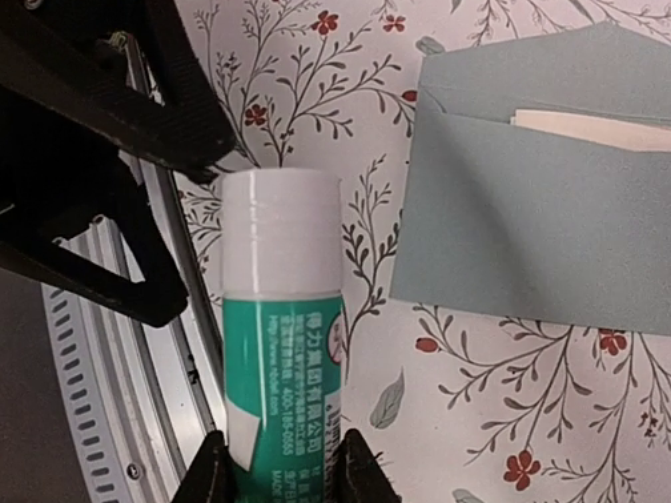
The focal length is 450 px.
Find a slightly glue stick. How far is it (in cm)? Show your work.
Location: (281, 222)
Opposite edges: (225, 353), (341, 353)
Size in pixels = 341 − 225 = 116 px
Physical size ≈ 2.1 cm
Distance from the camera = focal length × physical size ÷ size in pixels = 450 × 2.1 ÷ 116 = 8.1 cm
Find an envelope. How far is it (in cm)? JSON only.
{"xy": [533, 225], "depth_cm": 19.5}
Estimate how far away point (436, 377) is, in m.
0.195
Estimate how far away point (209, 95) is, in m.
0.102
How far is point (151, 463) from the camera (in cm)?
23.8
